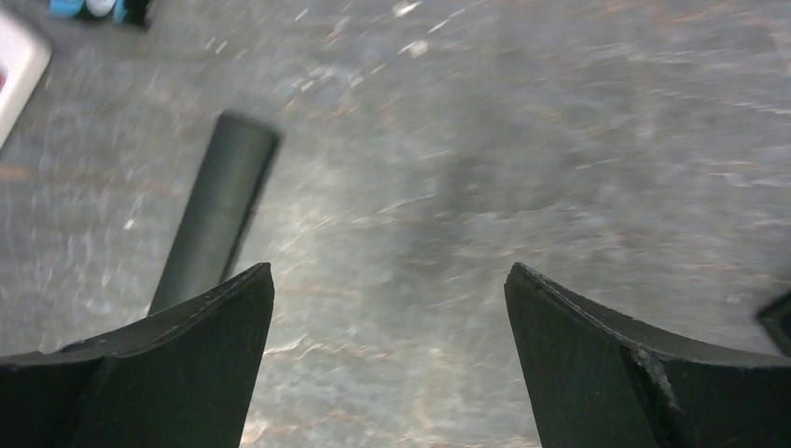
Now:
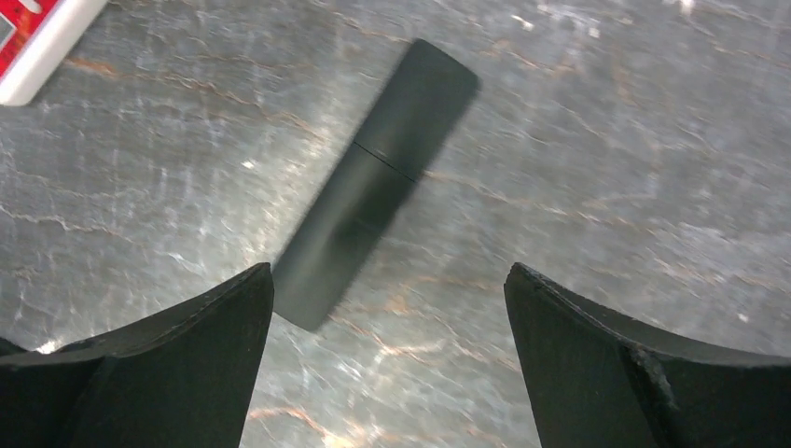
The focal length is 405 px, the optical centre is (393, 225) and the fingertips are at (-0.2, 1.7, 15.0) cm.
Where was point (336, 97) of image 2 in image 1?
[181, 164]
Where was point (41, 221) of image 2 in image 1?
out of view
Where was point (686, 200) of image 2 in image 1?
[461, 194]
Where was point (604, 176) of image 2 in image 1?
[392, 187]
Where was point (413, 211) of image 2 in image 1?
[254, 239]
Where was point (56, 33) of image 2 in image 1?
out of view
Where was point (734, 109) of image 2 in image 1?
[477, 118]
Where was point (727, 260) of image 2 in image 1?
[508, 237]
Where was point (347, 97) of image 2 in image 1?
[188, 163]
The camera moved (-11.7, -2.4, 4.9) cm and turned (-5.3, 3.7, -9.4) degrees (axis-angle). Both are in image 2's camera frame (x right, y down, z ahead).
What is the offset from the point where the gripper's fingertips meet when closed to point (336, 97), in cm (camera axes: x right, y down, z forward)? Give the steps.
In image 1: (181, 164)
Lens distortion: small
Corrected for the turn = (181, 164) rotated by (5.3, -3.7, 9.4) degrees = (158, 84)
Disparity in x = 158 - 336 = -178 px
Pixels from centre = 158 - 393 = -235 px
Depth = (focal length · move right - pixels from centre · move ahead) / disparity = (405 · (-11.7) - (-235) · 4.9) / (-178) = (-4738.5 - (-1151.5)) / (-178) = -3587 / (-178) = 20.2 cm
Right of the camera = (x - centre x) · depth / focal length = (336 - 393) · 20.2 / 405 = -2.8 cm
Down from the camera = (y - centre y) · depth / focal length = (97 - 225) · 20.2 / 405 = -6.4 cm
From the fingertips = (right, down, depth) - fingertips = (-2.8, -6.4, 20.2) - (-0.2, 1.7, 15.0) = (-2.6, -8.1, 5.2) cm
Would closing now pinch that exact spot? no
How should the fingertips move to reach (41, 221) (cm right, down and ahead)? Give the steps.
In image 1: out of view, so can't triangulate
Estimated depth ≈ 21.6 cm
Right of the camera ≈ -19.0 cm
Down from the camera ≈ -0.2 cm
From the fingertips = (right, down, depth) - fingertips = (-19.0, -0.2, 21.6) - (-0.2, 1.7, 15.0) = (-18.8, -1.9, 6.6) cm
Would closing now pinch that exact spot? no
